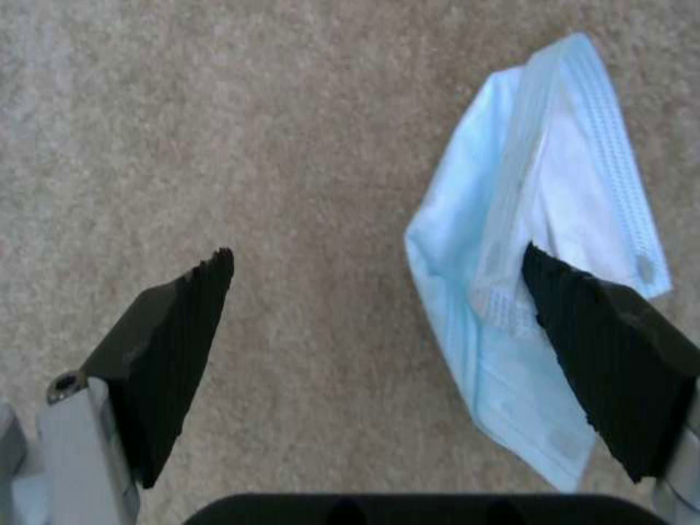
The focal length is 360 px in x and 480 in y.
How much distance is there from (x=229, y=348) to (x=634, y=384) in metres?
0.137

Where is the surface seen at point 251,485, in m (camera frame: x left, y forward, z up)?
(0.042, 0.149, -0.071)

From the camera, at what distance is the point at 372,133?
15.1cm

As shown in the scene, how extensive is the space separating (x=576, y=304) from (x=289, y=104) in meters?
0.121

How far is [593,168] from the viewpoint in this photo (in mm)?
138

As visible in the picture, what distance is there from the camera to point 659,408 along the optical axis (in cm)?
7.3

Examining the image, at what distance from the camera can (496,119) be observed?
0.145 meters

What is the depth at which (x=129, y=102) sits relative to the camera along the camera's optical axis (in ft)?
0.522

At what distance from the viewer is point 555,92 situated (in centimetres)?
13.3

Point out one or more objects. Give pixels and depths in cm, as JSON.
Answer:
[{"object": "light-blue wad", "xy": [511, 219], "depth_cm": 12.7}]

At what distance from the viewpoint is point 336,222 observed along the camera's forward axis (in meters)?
0.149

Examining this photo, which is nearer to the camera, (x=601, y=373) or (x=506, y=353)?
(x=601, y=373)

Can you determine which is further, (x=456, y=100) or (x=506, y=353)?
(x=456, y=100)

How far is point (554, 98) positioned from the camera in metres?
0.132

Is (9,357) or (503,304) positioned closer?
(503,304)

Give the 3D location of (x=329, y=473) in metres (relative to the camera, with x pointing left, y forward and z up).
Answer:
(0.008, 0.147, -0.066)

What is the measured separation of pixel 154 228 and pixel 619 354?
0.169m

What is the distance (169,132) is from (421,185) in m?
0.112
